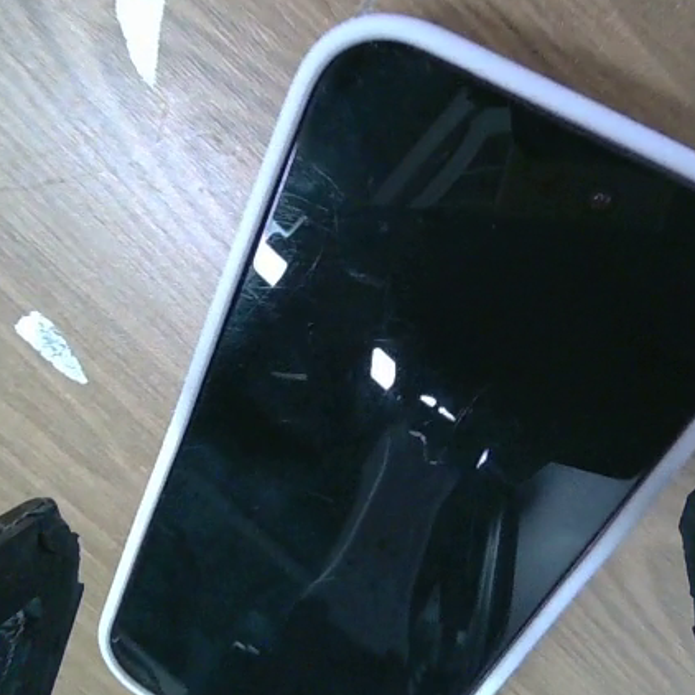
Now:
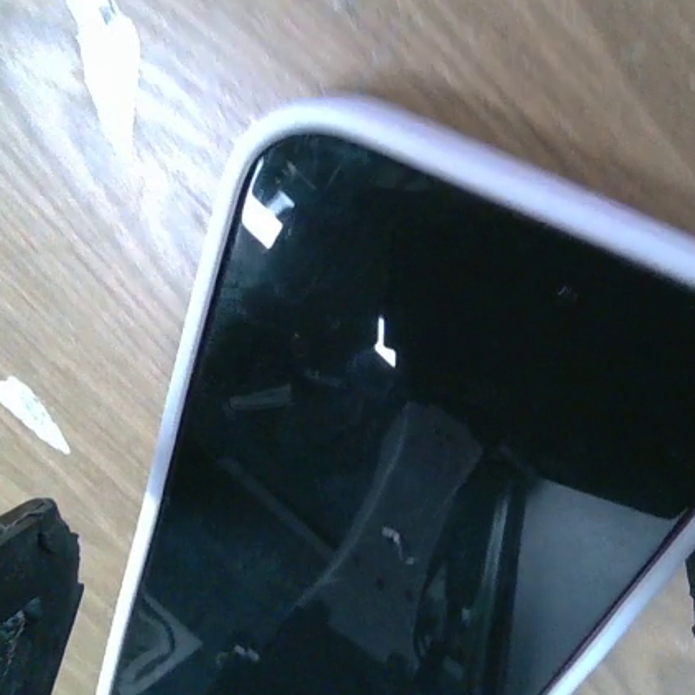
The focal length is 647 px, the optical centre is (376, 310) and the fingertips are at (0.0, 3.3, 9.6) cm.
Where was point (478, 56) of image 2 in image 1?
out of view
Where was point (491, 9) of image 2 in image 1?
out of view
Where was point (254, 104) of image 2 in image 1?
[269, 26]
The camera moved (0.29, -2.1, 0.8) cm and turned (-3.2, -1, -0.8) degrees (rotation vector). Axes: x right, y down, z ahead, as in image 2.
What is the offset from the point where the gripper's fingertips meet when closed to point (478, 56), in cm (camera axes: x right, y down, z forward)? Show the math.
Same point in image 1: out of view, so can't triangulate
Depth ≈ 7.8 cm
Right of the camera = (x − centre x) × depth / focal length = (478 − 376) × 7.8 / 647 = 1.2 cm
Down from the camera = (y − centre y) × depth / focal length = (56 − 310) × 7.8 / 647 = -3.1 cm
From the fingertips = (right, down, depth) − fingertips = (1.2, -3.1, 7.8) − (0.0, 3.3, 9.6) = (1.2, -6.4, -1.8) cm
Between the fingers? no
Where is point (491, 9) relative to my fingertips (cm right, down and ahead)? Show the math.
Same point in image 1: out of view, so can't triangulate
Depth ≈ 7.6 cm
Right of the camera = (x − centre x) × depth / focal length = (491 − 376) × 7.6 / 647 = 1.4 cm
Down from the camera = (y − centre y) × depth / focal length = (9 − 310) × 7.6 / 647 = -3.5 cm
From the fingertips = (right, down, depth) − fingertips = (1.4, -3.5, 7.6) − (0.0, 3.3, 9.6) = (1.4, -6.8, -2.0) cm
Between the fingers? no
